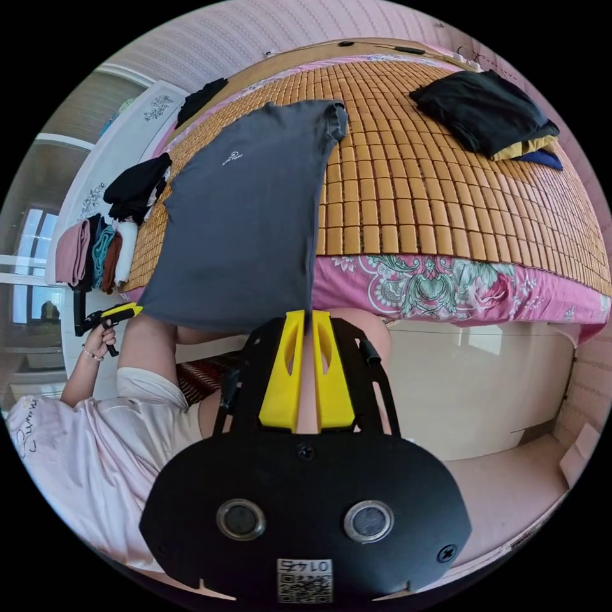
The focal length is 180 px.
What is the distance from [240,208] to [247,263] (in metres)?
0.12

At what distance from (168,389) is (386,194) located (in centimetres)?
56.9

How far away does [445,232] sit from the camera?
171 millimetres

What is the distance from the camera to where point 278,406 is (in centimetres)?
6.2

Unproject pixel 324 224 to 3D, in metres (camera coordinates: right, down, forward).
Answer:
(0.027, -0.122, 0.232)

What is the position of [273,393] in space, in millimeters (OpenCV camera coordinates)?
(-13, 33, 67)

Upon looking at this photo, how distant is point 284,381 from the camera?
72 millimetres

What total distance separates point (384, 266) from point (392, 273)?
0.54 inches

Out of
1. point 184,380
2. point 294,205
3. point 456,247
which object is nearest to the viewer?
point 456,247

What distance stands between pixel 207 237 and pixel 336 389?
0.38 metres

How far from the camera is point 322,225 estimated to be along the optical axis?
0.23 meters

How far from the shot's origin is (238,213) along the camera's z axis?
291mm

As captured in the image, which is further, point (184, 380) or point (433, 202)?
point (184, 380)

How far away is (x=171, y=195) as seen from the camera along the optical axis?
0.40 meters

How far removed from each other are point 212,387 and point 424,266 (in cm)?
48.5

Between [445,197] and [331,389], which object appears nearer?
[331,389]

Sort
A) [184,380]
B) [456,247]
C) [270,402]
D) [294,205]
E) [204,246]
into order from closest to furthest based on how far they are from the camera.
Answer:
[270,402], [456,247], [294,205], [204,246], [184,380]

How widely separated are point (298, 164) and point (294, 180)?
3.9 cm

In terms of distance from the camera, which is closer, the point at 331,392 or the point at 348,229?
the point at 331,392

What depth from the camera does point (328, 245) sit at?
0.750ft

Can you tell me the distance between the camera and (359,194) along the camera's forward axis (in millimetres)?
215

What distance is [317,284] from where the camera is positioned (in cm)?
24.7

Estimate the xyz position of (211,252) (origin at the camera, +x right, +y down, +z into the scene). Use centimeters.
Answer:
(-18.3, -11.7, 30.9)
